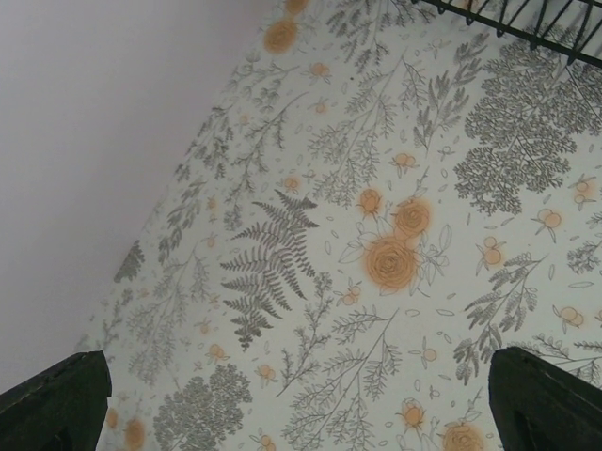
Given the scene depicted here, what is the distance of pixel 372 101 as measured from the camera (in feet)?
1.222

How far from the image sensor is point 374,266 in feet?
1.140

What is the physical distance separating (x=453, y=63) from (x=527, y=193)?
0.125 metres

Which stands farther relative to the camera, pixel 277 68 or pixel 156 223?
pixel 156 223

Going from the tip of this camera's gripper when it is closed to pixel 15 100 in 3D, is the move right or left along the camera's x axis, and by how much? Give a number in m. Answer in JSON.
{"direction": "left", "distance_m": 0.221}

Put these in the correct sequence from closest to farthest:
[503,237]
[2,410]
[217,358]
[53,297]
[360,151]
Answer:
[2,410]
[503,237]
[360,151]
[217,358]
[53,297]

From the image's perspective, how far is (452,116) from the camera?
13.33 inches

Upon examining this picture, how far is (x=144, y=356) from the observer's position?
1.451 ft

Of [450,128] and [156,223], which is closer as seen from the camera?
[450,128]

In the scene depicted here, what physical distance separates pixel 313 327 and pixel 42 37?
1.041 ft

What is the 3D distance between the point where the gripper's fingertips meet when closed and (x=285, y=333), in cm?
28.6

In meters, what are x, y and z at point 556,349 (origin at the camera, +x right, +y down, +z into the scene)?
(0.176, 0.086, 0.283)

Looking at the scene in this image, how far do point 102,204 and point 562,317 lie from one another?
41.9 cm

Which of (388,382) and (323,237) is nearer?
(388,382)

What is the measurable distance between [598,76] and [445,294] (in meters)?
0.193

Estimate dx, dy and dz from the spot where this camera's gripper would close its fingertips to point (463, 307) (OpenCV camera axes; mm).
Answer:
(124, 28, 218)

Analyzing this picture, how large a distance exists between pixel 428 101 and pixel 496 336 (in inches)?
7.72

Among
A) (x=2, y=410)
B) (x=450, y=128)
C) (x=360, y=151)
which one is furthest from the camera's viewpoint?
(x=360, y=151)

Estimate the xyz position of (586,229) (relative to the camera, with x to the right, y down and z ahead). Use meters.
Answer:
(0.198, 0.003, 0.287)

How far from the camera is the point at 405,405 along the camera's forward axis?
0.320 m

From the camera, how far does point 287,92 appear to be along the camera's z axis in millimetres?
414

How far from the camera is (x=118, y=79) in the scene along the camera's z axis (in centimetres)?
35.9

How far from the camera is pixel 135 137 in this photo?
0.404m

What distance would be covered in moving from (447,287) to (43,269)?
1.265ft

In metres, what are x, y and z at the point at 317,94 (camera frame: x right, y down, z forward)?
(0.016, -0.128, 0.398)

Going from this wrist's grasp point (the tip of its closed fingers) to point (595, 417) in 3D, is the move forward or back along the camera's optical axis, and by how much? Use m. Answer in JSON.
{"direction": "back", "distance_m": 0.033}

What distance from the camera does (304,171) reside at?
1.284ft
